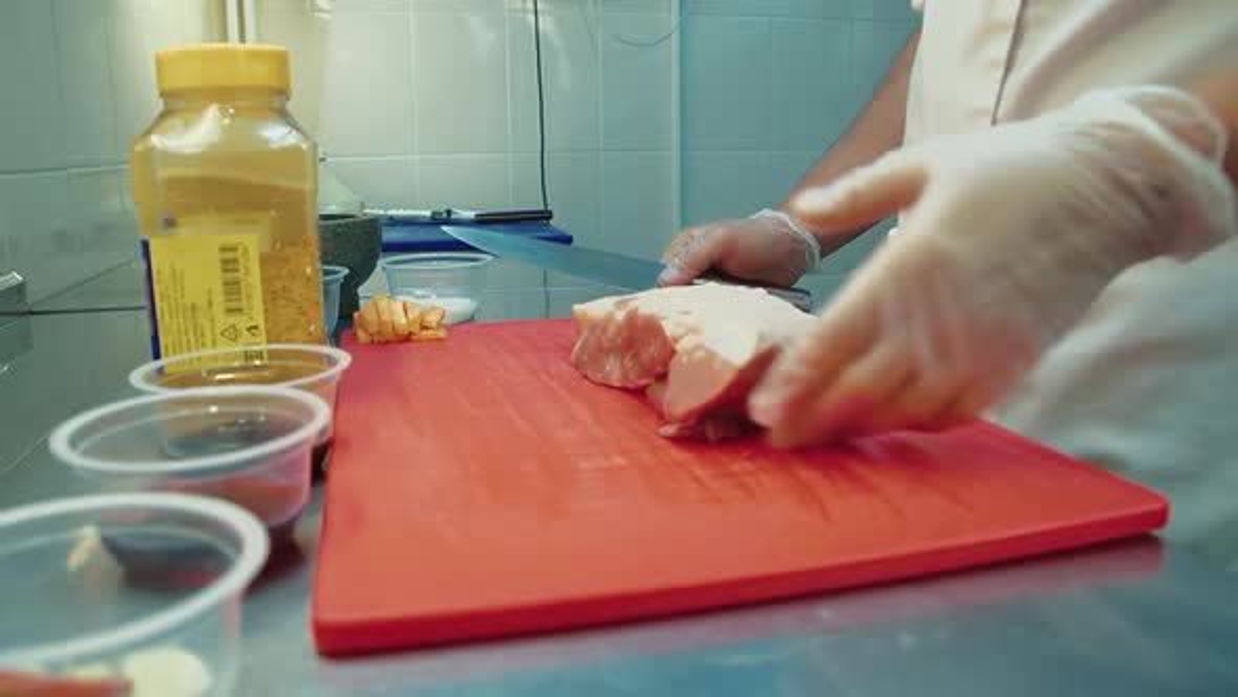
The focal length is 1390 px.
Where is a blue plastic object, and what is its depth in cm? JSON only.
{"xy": [450, 244], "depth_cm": 144.0}
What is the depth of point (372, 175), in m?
1.766
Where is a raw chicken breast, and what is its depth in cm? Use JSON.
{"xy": [687, 351], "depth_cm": 84.3}
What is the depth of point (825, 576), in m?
0.668
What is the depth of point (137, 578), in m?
0.634
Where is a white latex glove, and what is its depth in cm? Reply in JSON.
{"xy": [743, 250], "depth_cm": 117.0}
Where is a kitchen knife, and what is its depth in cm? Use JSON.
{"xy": [594, 263], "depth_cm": 118.0}
